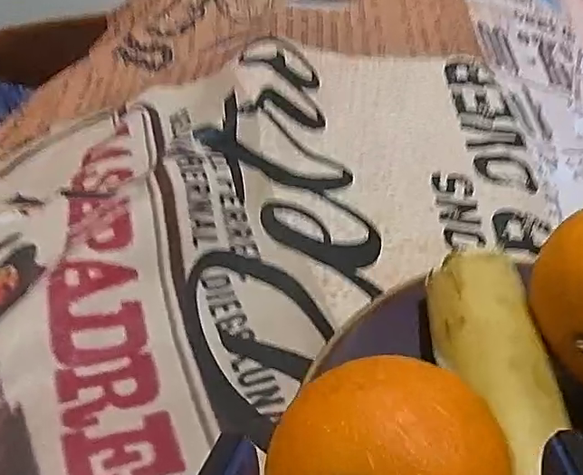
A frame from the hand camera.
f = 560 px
* **the surface at (x=85, y=437) compared to the surface at (x=333, y=207), nearer:** the surface at (x=85, y=437)
* **depth order the surface at (x=108, y=71) vs the surface at (x=60, y=68) - farther:** the surface at (x=60, y=68)
* **the surface at (x=143, y=16) z-depth:** 531 mm
* **viewer distance to the surface at (x=234, y=56):** 367 mm
* **depth at the surface at (x=358, y=193):** 281 mm
* **the surface at (x=333, y=207) to the surface at (x=358, y=193) straight line:** 16 mm
